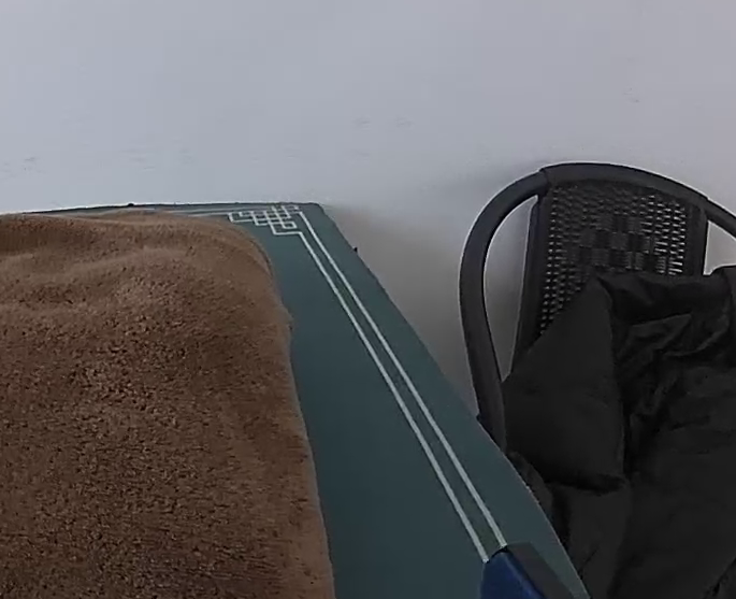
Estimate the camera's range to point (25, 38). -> Looks like 0.499 m.
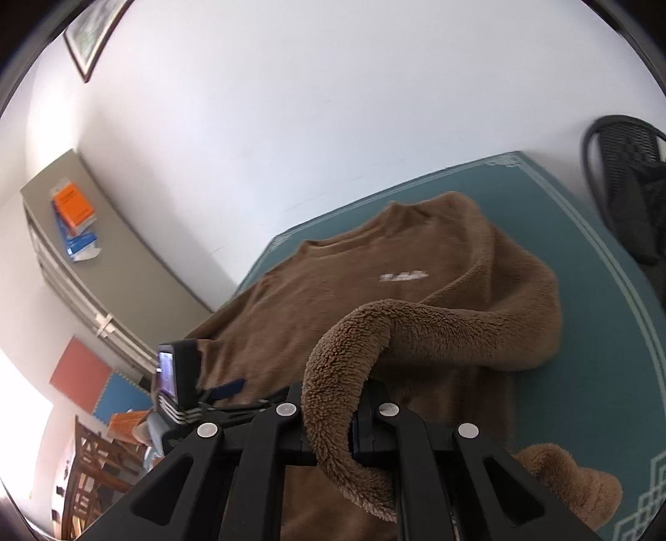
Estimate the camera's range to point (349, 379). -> Looks like 0.080 m.
